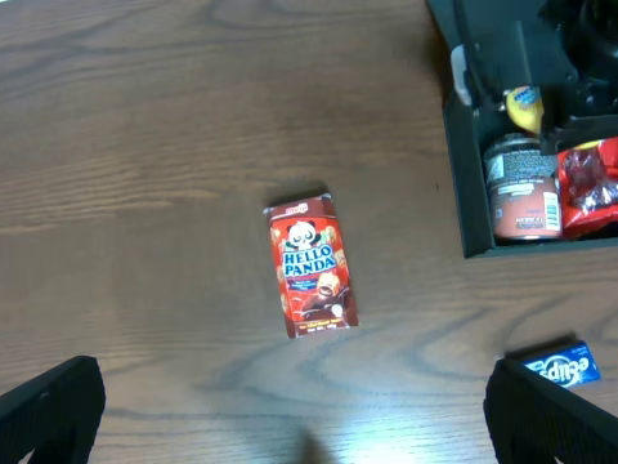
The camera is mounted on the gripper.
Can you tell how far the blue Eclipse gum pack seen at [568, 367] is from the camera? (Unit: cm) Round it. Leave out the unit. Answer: 42
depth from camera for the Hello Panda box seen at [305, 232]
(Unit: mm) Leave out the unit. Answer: 450
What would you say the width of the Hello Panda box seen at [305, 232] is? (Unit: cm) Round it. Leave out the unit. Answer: 8
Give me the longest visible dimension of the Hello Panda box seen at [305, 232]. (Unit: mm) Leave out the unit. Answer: 139
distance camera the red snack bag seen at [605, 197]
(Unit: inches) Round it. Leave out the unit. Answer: 16
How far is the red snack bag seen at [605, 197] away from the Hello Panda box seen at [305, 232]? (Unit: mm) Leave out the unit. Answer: 301
